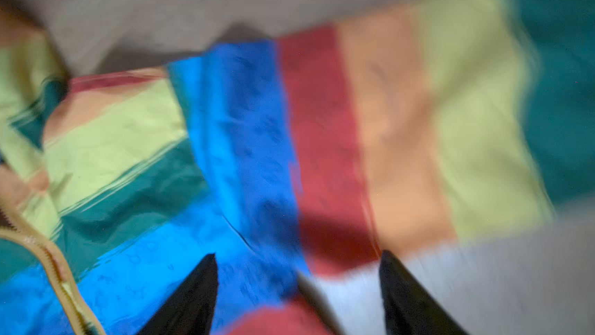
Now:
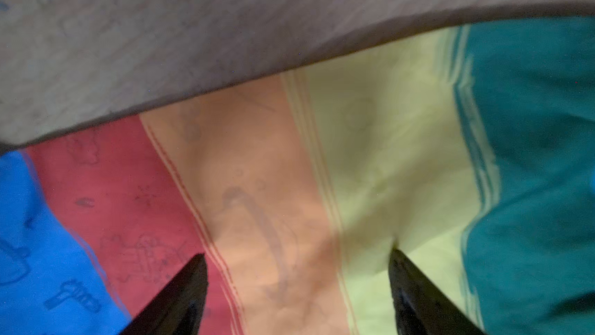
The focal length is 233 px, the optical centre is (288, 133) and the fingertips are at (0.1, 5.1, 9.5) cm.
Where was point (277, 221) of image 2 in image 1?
[396, 87]
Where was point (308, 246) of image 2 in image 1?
[413, 104]
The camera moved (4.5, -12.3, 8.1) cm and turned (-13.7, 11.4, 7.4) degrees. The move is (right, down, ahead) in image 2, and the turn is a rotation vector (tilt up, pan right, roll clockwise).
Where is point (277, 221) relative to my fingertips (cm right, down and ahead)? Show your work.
In image 1: (396, 87)
Lens distortion: small
With the camera's turn undone = (396, 87) rotated by (13.7, -11.4, -7.4) degrees = (340, 19)
Parallax in y = 19 − 221 = -202 px
Pixels from centre = 19 − 133 = -114 px
Depth = (focal length × move down − pixels from centre × move ahead) ÷ parallax = (233 × (-12.3) − (-114) × 8.1) ÷ (-202) = (-2865.9 − (-923.4)) ÷ (-202) = -1942.5 ÷ (-202) = 9.6 cm
Right of the camera ≈ -0.4 cm
Down from the camera ≈ 3.4 cm
Offset = (right, down, depth) − fingertips = (-0.4, 3.4, 9.6) − (0.1, 5.1, 9.5) = (-0.5, -1.7, 0.1) cm
Between the fingers? maybe
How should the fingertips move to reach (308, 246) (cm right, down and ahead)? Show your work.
In image 1: (413, 104)
Lens distortion: small
With the camera's turn undone = (413, 104) rotated by (13.7, -11.4, -7.4) degrees = (356, 36)
Parallax in y = 36 − 246 = -210 px
Pixels from centre = 36 − 133 = -97 px
Depth = (focal length × move down − pixels from centre × move ahead) ÷ parallax = (233 × (-12.3) − (-97) × 8.1) ÷ (-210) = (-2865.9 − (-785.7)) ÷ (-210) = -2080.2 ÷ (-210) = 9.9 cm
Right of the camera ≈ 0.8 cm
Down from the camera ≈ 4.5 cm
Offset = (right, down, depth) − fingertips = (0.8, 4.5, 9.9) − (0.1, 5.1, 9.5) = (0.7, -0.6, 0.4) cm
Between the fingers? maybe
